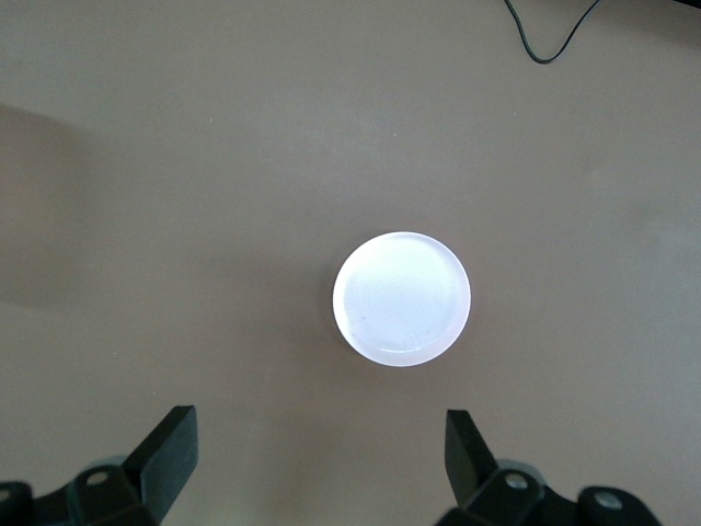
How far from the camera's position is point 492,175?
56.5 centimetres

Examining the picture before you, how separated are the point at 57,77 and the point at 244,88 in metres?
0.243

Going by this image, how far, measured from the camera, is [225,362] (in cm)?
59.7

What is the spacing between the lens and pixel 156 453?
0.119 meters

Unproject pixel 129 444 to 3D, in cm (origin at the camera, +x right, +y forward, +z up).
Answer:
(-32.6, 61.3, -26.2)

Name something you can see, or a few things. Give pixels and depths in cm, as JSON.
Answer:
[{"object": "white plate", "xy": [401, 299], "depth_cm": 58.2}]

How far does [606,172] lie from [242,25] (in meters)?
0.516

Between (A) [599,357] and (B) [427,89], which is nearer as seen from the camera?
(B) [427,89]

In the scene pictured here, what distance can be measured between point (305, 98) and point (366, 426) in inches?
18.22

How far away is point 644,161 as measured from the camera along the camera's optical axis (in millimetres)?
564

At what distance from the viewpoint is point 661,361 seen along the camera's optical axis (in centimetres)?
60.3

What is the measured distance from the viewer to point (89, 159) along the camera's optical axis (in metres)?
0.558

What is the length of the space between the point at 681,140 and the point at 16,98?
34.57 inches

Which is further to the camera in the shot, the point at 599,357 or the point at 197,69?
the point at 599,357

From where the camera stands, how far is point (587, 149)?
0.562 metres

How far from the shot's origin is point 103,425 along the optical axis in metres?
0.608

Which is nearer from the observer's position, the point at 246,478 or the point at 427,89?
the point at 427,89

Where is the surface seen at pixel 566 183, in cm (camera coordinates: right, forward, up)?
(28.8, 56.8, 10.9)
